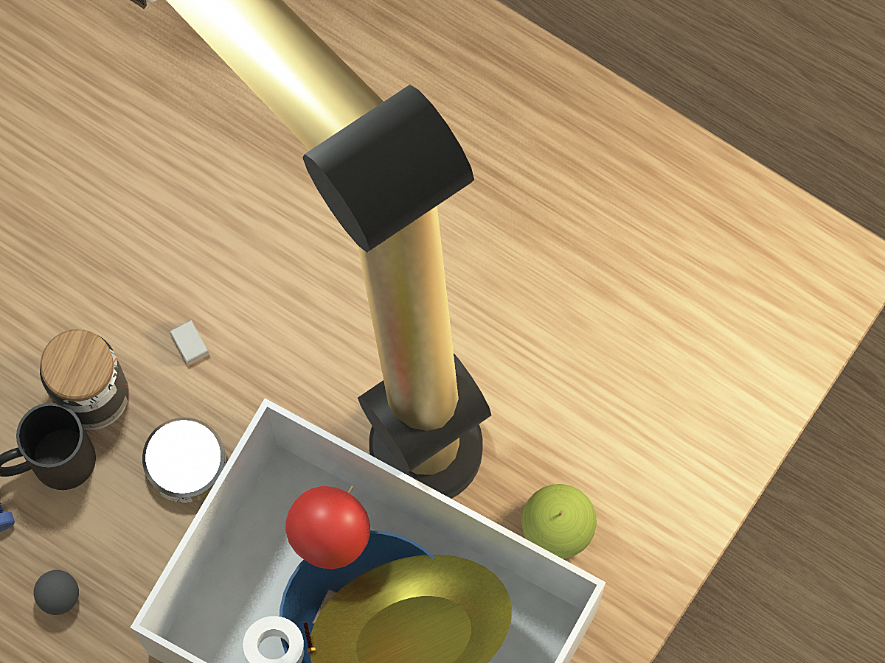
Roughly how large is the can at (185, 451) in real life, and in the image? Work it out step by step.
Actual size ≈ 8.7 cm
Opposite edges: (160, 495), (203, 422)
Apparent size = sqrt((203 - 160)^2 + (495 - 422)^2) = 85 px
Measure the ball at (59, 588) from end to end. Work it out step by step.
Actual size ≈ 4.5 cm
Opposite edges: (40, 608), (72, 576)
Apparent size = sqrt((72 - 40)^2 + (608 - 576)^2) = 45 px
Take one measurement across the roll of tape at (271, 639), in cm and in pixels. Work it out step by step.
Actual size ≈ 5.8 cm
Opposite edges: (243, 639), (302, 639)
Apparent size = 302 - 243 = 59 px
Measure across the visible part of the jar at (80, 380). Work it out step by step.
Actual size ≈ 7.6 cm
Opposite edges: (49, 396), (118, 362)
Apparent size = sqrt((118 - 49)^2 + (396 - 362)^2) = 77 px
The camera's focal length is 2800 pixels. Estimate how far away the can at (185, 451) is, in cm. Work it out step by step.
Depth = focal length * actual size / apparent size = 2800 * 8.7 / 85 = 286.6 cm
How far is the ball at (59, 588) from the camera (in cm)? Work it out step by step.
Depth = focal length * actual size / apparent size = 2800 * 4.5 / 45 = 280.0 cm
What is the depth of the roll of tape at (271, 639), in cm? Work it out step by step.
Depth = focal length * actual size / apparent size = 2800 * 5.8 / 59 = 275.3 cm
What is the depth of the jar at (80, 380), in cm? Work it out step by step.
Depth = focal length * actual size / apparent size = 2800 * 7.6 / 77 = 276.4 cm
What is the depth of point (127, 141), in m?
3.00
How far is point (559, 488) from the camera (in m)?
2.84
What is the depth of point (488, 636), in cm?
270.8
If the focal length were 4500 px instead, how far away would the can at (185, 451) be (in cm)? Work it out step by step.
Depth = focal length * actual size / apparent size = 4500 * 8.7 / 85 = 460.6 cm
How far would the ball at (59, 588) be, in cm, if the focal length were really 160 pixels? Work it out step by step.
Depth = focal length * actual size / apparent size = 160 * 4.5 / 45 = 16.0 cm
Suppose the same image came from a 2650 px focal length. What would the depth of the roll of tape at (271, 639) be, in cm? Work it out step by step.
Depth = focal length * actual size / apparent size = 2650 * 5.8 / 59 = 260.5 cm
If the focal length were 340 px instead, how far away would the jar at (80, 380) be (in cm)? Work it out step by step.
Depth = focal length * actual size / apparent size = 340 * 7.6 / 77 = 33.6 cm
